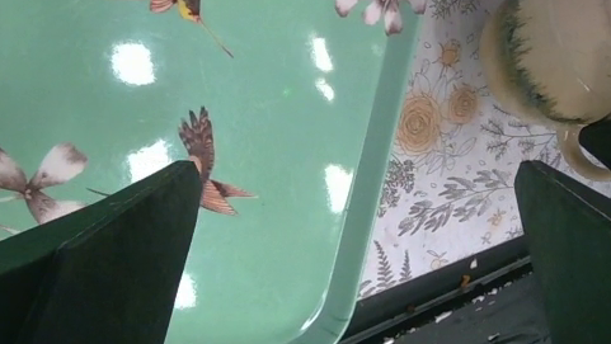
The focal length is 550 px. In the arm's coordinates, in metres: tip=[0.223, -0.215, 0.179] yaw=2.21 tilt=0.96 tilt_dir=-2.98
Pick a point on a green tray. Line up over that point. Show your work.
Green tray: at (57, 78)
Spot straight below the gripper: (189, 114)
Error right in the image ≈ -0.060 m
Error up in the image ≈ 0.020 m
Image right, in the arm's axes = (cos(yaw), sin(yaw)) = (cos(2.21), sin(2.21)) = (-0.597, 0.803)
Image up, in the arm's axes = (-sin(yaw), cos(yaw)) = (-0.803, -0.597)
Move = error right · image right + error up · image up = -0.060 · (-0.597, 0.803) + 0.020 · (-0.803, -0.597) = (0.020, -0.060) m
New position = tip + move = (0.223, -0.215) + (0.020, -0.060) = (0.243, -0.275) m
Length of the move = √(0.020² + (-0.060)²) = 0.063 m
Lined up to begin with (within 0.02 m)? 0.063 ≥ 0.02, so no
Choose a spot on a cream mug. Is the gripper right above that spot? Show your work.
Cream mug: at (573, 33)
Spot straight below the gripper: (189, 114)
Error right in the image ≈ 0.184 m
Error up in the image ≈ 0.045 m
Image right, in the arm's axes = (cos(yaw), sin(yaw)) = (cos(2.21), sin(2.21)) = (-0.597, 0.803)
Image up, in the arm's axes = (-sin(yaw), cos(yaw)) = (-0.803, -0.597)
Move = error right · image right + error up · image up = 0.184 · (-0.597, 0.803) + 0.045 · (-0.803, -0.597) = (-0.146, 0.121) m
New position = tip + move = (0.223, -0.215) + (-0.146, 0.121) = (0.077, -0.094) m
Length of the move = √((-0.146)² + 0.121²) = 0.190 m
Lined up (within 0.02 m)? 0.190 ≥ 0.02, so no
